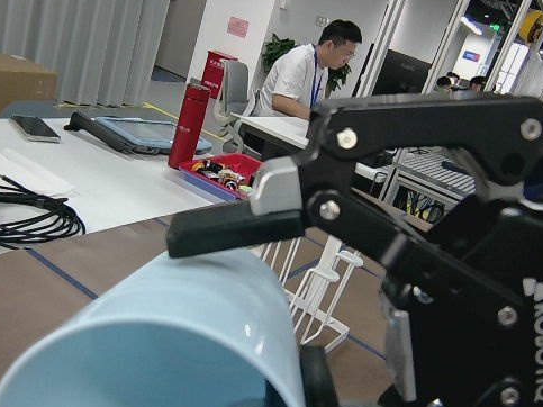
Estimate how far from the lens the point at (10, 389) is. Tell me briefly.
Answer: Depth: 5.6 inches.
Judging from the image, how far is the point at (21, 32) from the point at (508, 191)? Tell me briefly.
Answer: Straight line: 159.0 inches.
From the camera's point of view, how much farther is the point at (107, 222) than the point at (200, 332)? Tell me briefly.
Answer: My estimate is 33.6 inches.
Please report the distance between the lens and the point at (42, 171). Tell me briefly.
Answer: I'd estimate 42.8 inches.
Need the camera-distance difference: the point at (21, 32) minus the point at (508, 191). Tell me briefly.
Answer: 134.4 inches behind.
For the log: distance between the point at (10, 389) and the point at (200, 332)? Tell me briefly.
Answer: It's about 2.4 inches.
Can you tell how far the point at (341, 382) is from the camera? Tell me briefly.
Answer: Roughly 24.5 inches from the viewpoint.
